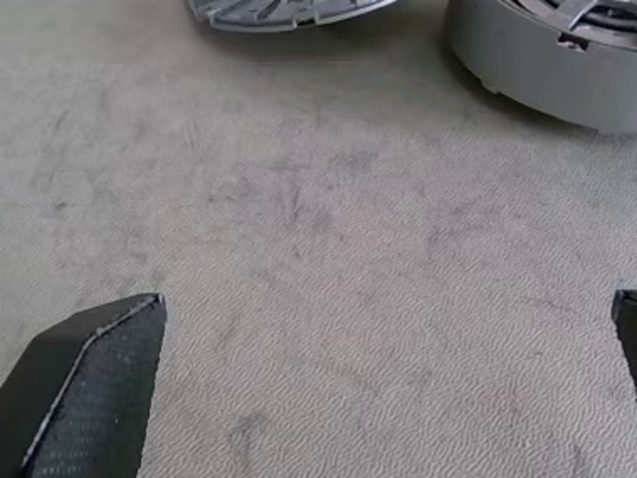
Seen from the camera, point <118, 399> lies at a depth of three inches.
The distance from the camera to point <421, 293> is six inches.
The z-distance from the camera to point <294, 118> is seven inches.
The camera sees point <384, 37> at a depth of nine inches.
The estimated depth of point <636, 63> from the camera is seven inches.
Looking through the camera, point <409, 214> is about six inches away.
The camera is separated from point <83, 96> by seven inches.
